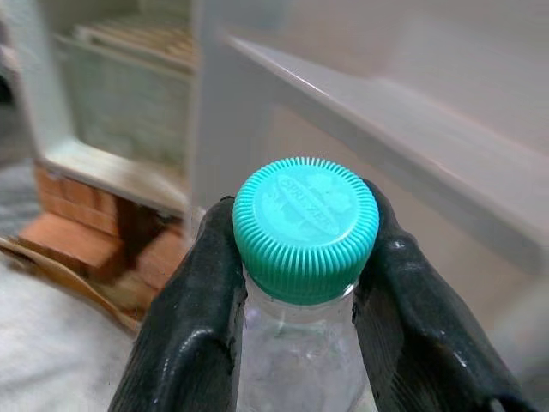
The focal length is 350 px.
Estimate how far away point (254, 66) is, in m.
0.30
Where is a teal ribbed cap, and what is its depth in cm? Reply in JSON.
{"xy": [305, 215], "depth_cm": 7.3}
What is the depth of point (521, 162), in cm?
20.9
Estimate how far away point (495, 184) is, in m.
0.20
